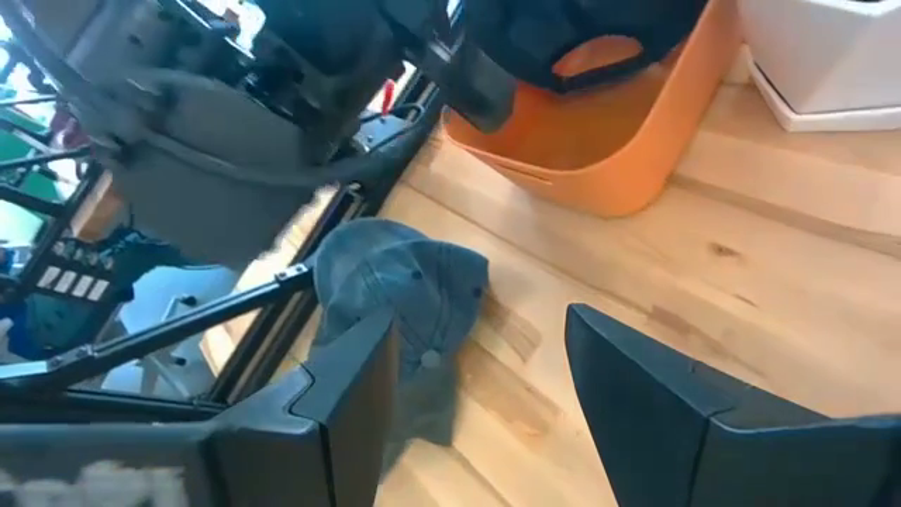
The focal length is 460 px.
**Counting everything to the gripper's right as seen by the camera, is the grey hat located at <383, 266> one of the things counted?
(a) no
(b) yes**
(a)

**To group a napkin with the orange bin located at <586, 147>, which side of the photo, left or right, should it be placed on?
(a) left
(b) right**
(b)

